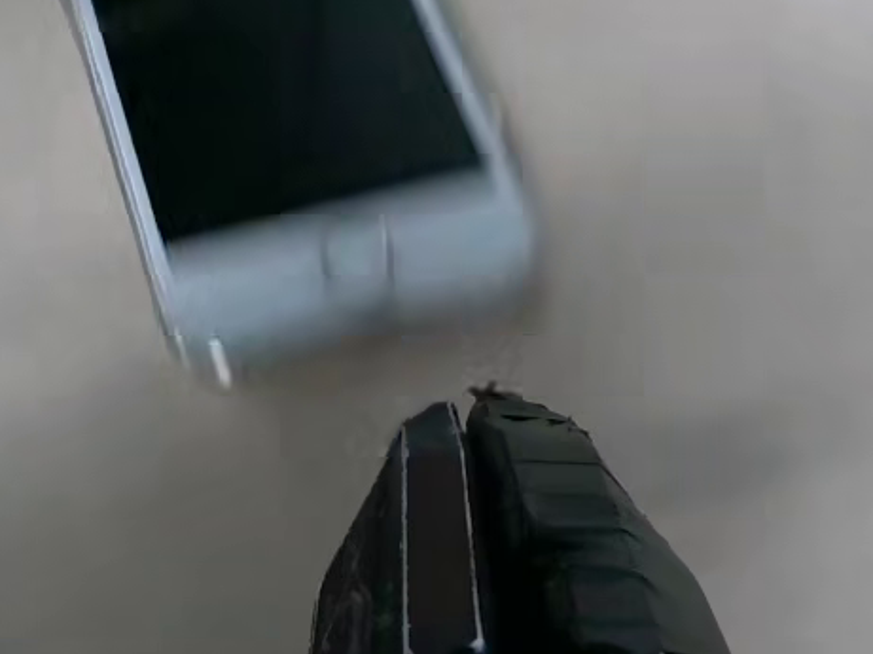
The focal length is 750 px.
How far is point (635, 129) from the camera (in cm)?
14.3
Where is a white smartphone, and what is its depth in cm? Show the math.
Pixel: (322, 194)
Edges: (114, 155), (455, 46)
Size in the image = √((455 - 114)² + (155 - 46)²) = 358 px
Real size ≈ 6.4 cm
Depth = focal length · real size / size in the image = 750 · 6.4 / 358 = 13.4 cm
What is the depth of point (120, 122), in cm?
12.5
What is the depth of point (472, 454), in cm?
7.9
